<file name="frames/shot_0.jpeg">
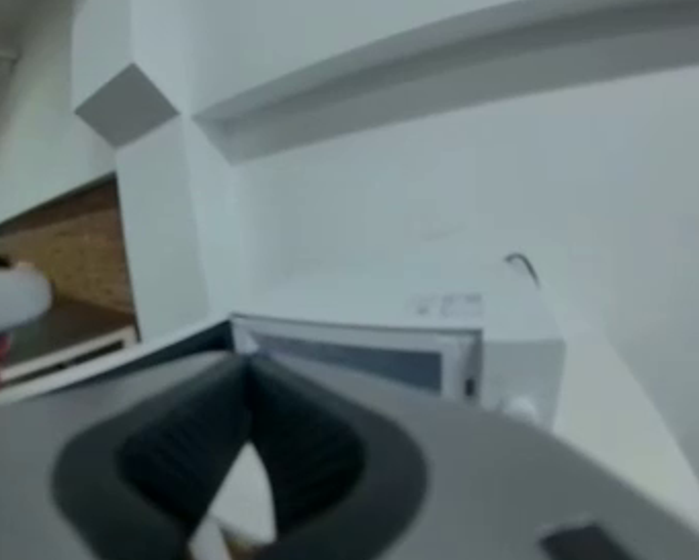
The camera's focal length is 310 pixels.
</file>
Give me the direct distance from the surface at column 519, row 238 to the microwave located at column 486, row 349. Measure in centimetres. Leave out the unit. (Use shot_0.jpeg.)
49.9

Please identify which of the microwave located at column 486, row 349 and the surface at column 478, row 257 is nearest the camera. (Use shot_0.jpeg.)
microwave located at column 486, row 349

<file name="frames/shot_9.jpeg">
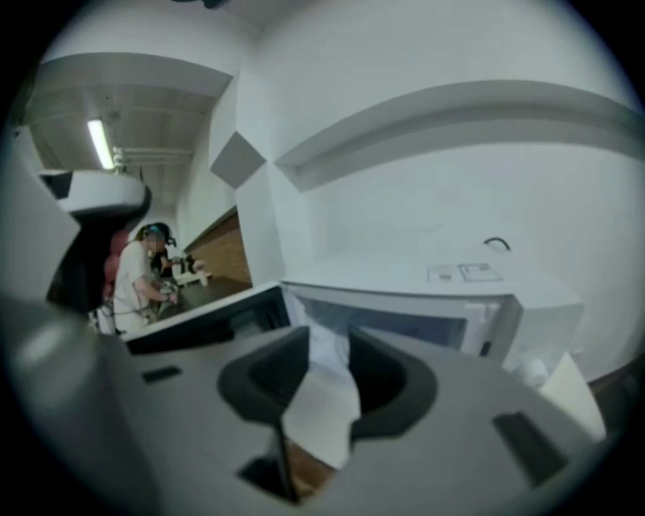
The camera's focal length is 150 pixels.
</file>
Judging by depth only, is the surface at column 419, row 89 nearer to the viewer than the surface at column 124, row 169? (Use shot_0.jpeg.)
yes

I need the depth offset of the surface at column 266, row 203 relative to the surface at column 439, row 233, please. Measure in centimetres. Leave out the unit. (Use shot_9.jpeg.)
22.3

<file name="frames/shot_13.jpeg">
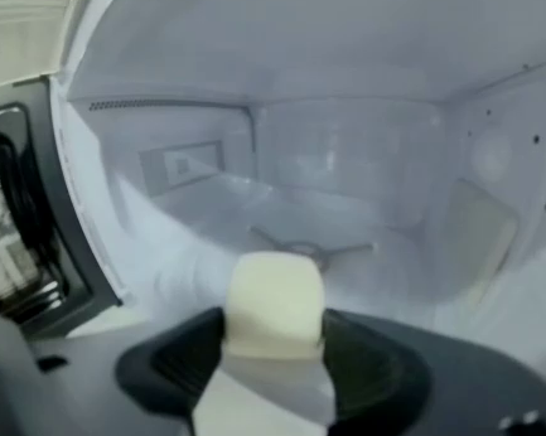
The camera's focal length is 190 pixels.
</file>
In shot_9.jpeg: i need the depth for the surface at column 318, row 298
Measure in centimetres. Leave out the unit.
24.7

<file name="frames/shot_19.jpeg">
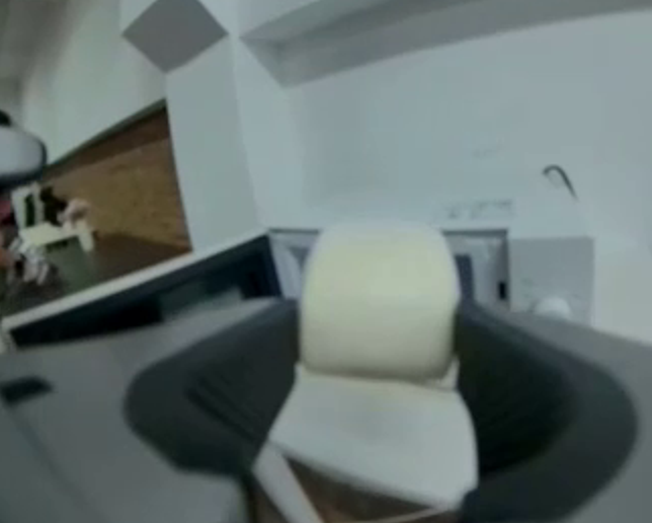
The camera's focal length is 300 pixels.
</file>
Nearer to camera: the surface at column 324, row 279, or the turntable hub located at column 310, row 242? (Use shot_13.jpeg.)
surface at column 324, row 279

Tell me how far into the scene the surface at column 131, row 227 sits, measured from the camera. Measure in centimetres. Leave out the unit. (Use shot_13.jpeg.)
17.2

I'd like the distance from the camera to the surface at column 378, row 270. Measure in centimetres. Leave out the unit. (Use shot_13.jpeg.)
18.9

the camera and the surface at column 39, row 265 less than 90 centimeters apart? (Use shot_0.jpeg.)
no

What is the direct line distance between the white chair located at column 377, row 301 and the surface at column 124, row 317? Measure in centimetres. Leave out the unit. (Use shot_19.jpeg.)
33.7

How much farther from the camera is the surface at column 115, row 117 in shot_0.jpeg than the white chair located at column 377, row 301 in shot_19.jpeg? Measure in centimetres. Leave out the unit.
58.6

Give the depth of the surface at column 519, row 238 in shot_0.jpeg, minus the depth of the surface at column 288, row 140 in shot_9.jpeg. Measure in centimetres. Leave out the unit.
14.6

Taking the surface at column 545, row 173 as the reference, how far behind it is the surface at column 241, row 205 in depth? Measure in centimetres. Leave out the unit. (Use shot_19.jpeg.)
46.9

